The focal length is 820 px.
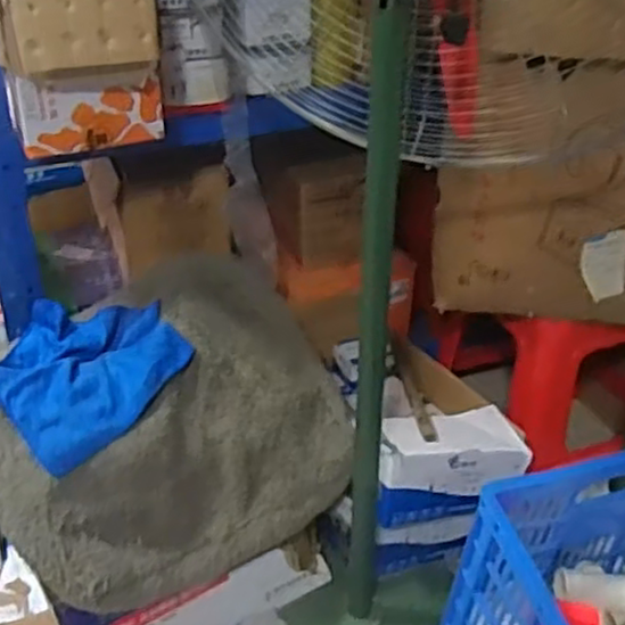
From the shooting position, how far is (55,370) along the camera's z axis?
1.179m

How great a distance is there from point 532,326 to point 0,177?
914 mm

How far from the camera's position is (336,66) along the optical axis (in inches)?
53.20

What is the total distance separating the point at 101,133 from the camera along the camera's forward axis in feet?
3.695

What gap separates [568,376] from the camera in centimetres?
143.0

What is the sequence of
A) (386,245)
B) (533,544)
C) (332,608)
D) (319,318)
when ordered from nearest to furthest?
(386,245), (533,544), (332,608), (319,318)

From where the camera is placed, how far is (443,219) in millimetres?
1354

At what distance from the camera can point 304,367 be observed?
1.333m

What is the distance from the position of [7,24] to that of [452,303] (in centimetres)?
83.2

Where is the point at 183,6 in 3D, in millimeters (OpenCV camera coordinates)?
(-188, -447, 1162)

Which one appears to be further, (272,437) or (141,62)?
(272,437)

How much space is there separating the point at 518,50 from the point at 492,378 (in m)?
0.964

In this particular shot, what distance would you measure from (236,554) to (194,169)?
641 millimetres

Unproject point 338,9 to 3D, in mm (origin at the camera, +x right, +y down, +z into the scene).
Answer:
(42, -478, 1270)

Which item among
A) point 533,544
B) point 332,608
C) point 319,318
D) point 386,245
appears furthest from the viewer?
point 319,318

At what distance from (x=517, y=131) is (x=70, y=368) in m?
0.717

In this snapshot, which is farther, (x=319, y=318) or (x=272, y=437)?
(x=319, y=318)

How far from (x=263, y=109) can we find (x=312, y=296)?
1.403 ft

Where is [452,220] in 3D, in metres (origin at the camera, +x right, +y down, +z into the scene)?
(0.227, -0.150, 1.334)

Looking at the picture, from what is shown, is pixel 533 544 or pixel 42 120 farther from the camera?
pixel 533 544

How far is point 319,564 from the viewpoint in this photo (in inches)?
56.58

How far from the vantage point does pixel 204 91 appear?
1.243 meters

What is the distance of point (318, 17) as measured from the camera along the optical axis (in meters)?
1.283
